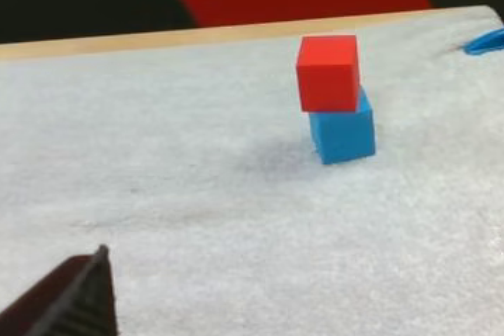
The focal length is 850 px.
Left or right: in which direction does the small blue cube at (x=343, y=135) need to move to be horizontally centred, with the camera kept still?
left

Is the width of the red cube at (x=327, y=58) smaller than 0.9 in? (Y/N)
N

The small blue cube at (x=343, y=135) won't move. To reach it, does the red cube at (x=327, y=58) go up or down in the image?
down

